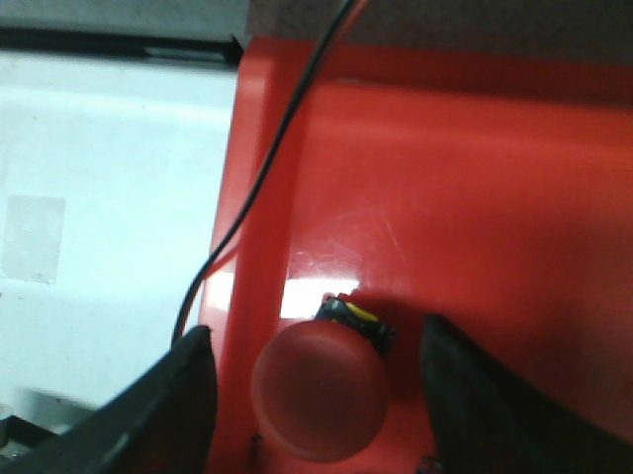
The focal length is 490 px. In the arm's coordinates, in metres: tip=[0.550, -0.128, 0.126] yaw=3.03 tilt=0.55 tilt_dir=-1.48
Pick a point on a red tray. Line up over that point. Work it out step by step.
Red tray: pixel (453, 185)
Where the gripper would land: (332, 353)
Gap right in the image ≈ 0.045 m
Gap up in the image ≈ 0.062 m
Image right, in the arm's axes = (cos(yaw), sin(yaw)) = (cos(3.03), sin(3.03)) = (-0.994, 0.111)
Image up, in the arm's axes = (-sin(yaw), cos(yaw)) = (-0.111, -0.994)
Move = gap right · image right + gap up · image up = 0.045 · (-0.994, 0.111) + 0.062 · (-0.111, -0.994) = (-0.052, -0.057) m
Goal = tip + move = (0.550, -0.128) + (-0.052, -0.057) = (0.498, -0.185) m
Length of the move = √((-0.052)² + (-0.057)²) = 0.077 m
Lined up before the move (within 0.02 m)? 0.077 ≥ 0.02, so no
